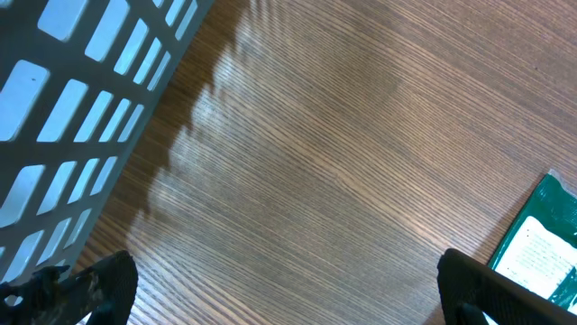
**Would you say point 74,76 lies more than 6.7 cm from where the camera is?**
Yep.

